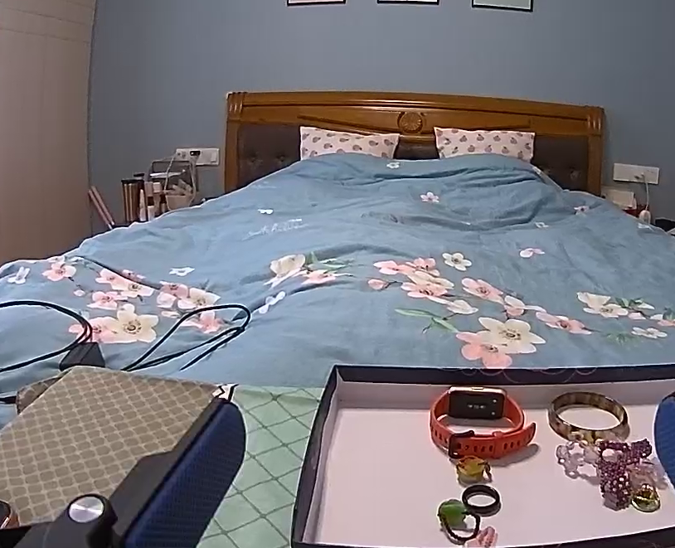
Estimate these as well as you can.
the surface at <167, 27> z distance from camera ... 241.5 cm.
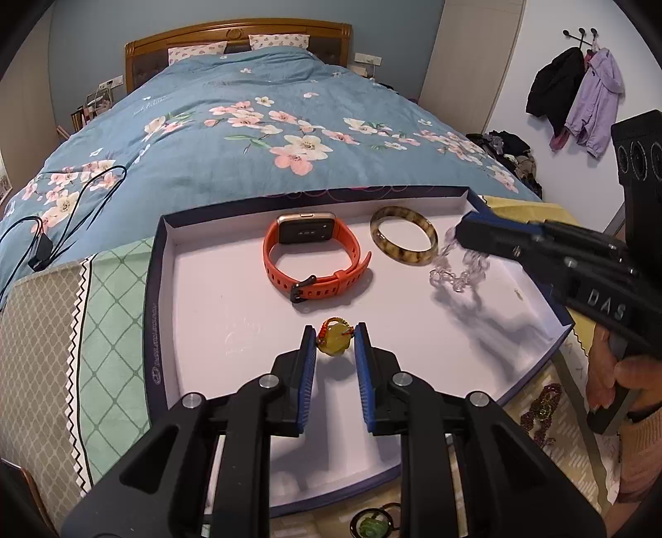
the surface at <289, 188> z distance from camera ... 35.4 cm.
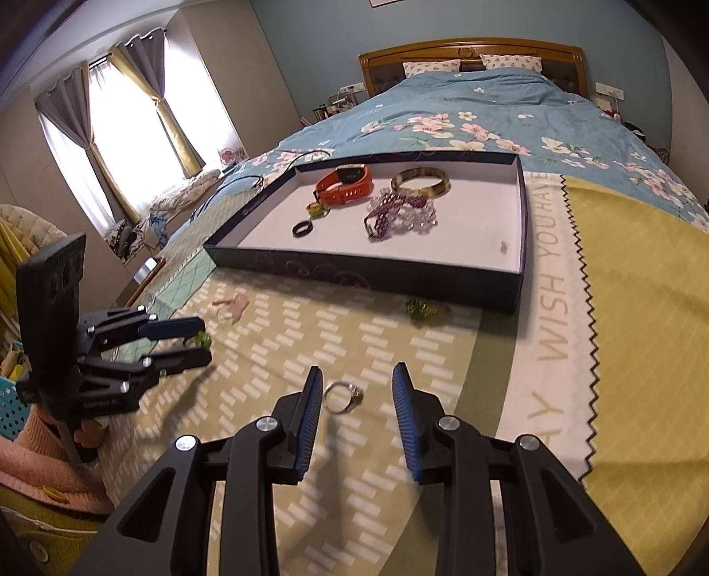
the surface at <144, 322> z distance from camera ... 18.1 cm.
